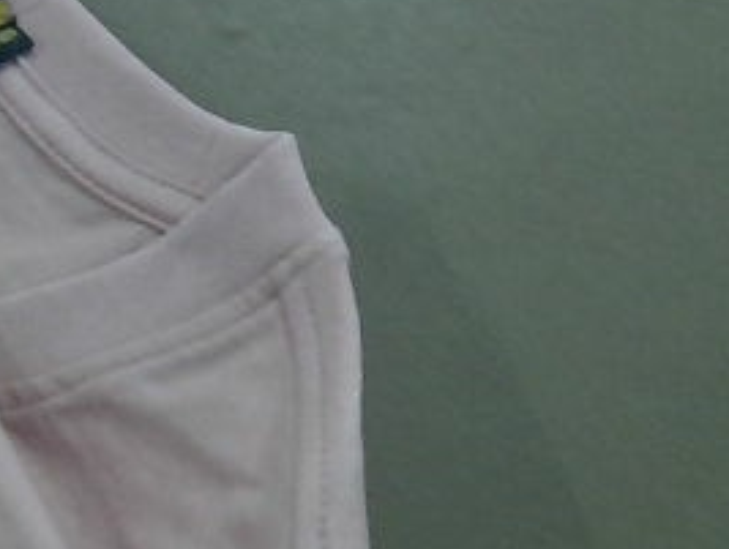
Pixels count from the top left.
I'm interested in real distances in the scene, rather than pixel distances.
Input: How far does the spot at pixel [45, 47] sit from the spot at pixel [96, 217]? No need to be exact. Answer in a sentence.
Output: In the real scene, the spot at pixel [96, 217] and the spot at pixel [45, 47] are separated by 4 cm, point to point.
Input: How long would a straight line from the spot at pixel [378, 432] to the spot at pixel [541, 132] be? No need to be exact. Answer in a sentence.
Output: Taking depth into account, the spot at pixel [378, 432] and the spot at pixel [541, 132] are 7 cm apart.
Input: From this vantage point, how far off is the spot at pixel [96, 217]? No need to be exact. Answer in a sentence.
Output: Looking through the camera, the spot at pixel [96, 217] is about 22 cm away.
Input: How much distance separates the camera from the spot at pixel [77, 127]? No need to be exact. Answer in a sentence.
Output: The camera is separated from the spot at pixel [77, 127] by 23 cm.
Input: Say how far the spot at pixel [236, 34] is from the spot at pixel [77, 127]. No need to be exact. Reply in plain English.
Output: Straight-line distance, the spot at pixel [236, 34] to the spot at pixel [77, 127]: 4 cm.
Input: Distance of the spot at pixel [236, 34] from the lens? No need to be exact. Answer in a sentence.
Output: From the lens, the spot at pixel [236, 34] is about 24 cm away.
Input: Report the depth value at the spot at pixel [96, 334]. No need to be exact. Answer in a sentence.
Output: The spot at pixel [96, 334] has a depth from the camera of 21 cm.
